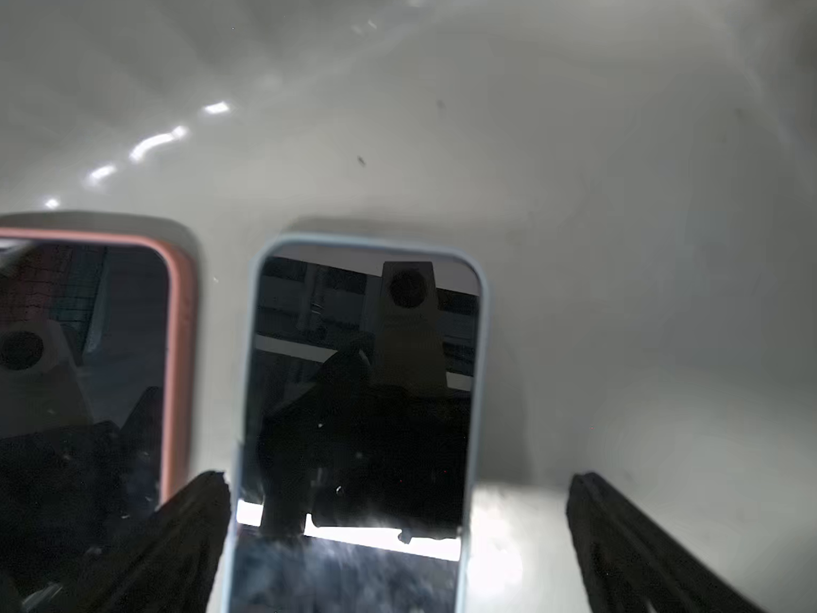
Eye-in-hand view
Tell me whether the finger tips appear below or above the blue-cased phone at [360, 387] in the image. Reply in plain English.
The finger tips appear below the blue-cased phone at [360, 387] in the image.
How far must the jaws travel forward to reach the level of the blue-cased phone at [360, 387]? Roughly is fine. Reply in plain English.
Looking down the gripper's axis, the fingertips are behind the blue-cased phone at [360, 387] by 0.03 m.
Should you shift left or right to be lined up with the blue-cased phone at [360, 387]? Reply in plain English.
For alignment with the blue-cased phone at [360, 387], the direction of travel is left.
